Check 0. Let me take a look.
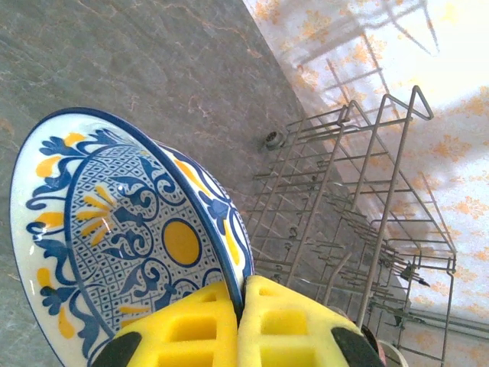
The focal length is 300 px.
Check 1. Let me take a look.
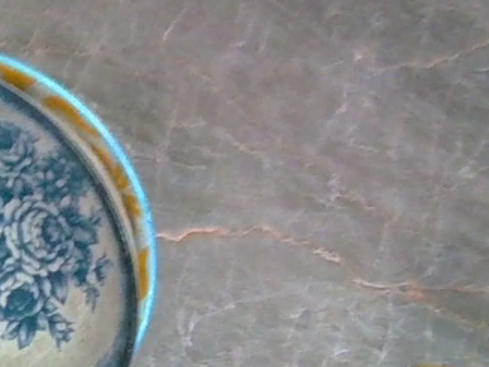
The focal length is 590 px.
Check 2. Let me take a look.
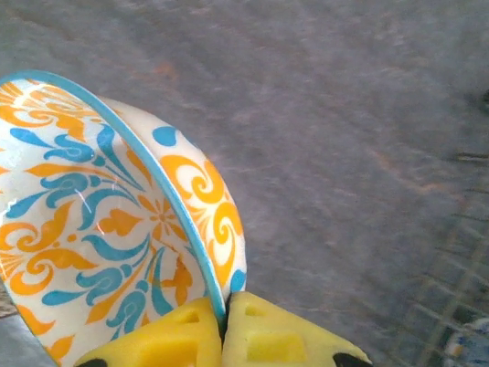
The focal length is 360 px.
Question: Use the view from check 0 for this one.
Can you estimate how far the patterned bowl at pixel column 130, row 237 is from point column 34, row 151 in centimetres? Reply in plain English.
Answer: Approximately 5.8 cm.

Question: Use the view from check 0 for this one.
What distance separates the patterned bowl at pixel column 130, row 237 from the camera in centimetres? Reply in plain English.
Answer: Roughly 15.2 cm from the viewpoint.

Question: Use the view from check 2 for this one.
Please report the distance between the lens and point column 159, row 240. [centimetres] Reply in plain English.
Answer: The depth is 15.3 cm.

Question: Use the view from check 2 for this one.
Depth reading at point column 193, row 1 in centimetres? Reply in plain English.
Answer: I'd say 28.2 cm.

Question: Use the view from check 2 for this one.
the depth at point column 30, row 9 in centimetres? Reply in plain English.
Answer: I'd say 23.6 cm.

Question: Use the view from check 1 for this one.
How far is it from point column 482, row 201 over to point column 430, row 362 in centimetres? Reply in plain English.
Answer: Just about 7.6 cm.

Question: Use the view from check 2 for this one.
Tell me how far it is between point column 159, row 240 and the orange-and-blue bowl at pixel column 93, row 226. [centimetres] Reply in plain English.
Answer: Approximately 3.3 cm.

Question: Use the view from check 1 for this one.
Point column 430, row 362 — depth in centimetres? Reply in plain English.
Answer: It's 27.9 cm away.

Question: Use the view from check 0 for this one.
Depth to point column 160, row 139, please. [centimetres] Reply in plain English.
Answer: It's roughly 40.6 cm from the lens.

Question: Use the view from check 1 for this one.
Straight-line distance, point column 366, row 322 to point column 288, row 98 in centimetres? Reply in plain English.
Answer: About 10.5 cm apart.

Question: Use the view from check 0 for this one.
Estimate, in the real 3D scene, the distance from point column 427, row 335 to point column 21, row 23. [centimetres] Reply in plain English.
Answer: Somewhere around 110.4 cm.

